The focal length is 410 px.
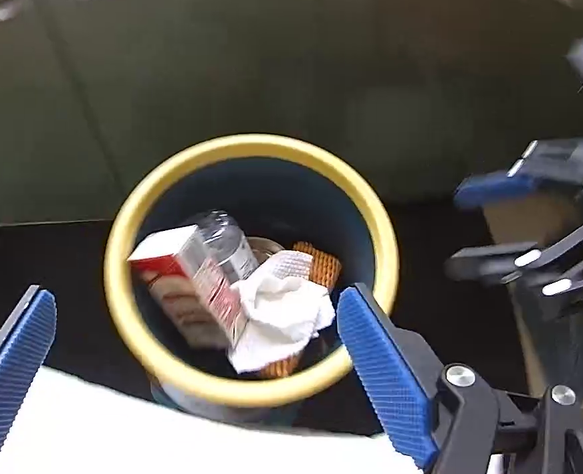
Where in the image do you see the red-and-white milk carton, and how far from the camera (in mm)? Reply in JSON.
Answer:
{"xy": [188, 285], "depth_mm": 313}

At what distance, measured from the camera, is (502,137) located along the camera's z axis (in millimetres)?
887

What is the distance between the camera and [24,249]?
3.058 feet

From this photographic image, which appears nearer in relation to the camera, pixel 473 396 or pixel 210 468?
pixel 473 396

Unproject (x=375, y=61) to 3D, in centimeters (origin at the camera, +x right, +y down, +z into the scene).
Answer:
(15.3, -28.5, 64.1)

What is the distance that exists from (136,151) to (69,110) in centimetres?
16.4

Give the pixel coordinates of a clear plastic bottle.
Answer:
[228, 244]

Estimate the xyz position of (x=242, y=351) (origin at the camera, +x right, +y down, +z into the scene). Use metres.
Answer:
(-0.039, 0.098, 0.342)

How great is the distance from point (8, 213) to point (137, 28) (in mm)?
677

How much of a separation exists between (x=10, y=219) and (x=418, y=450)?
1.132 metres

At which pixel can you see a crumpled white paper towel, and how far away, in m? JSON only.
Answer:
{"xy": [279, 314], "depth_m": 0.349}

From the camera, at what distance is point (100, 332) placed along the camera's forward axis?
0.858 metres

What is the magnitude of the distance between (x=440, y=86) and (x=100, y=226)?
867mm

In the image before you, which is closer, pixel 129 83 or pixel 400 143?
pixel 129 83

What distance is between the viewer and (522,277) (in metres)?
0.186

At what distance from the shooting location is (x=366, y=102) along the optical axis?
729 millimetres

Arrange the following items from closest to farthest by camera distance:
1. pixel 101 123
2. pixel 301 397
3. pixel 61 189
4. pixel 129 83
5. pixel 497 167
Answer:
1. pixel 301 397
2. pixel 129 83
3. pixel 101 123
4. pixel 61 189
5. pixel 497 167

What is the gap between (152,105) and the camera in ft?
2.147

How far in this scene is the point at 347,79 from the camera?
67.2 cm

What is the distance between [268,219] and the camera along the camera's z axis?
1.485 ft
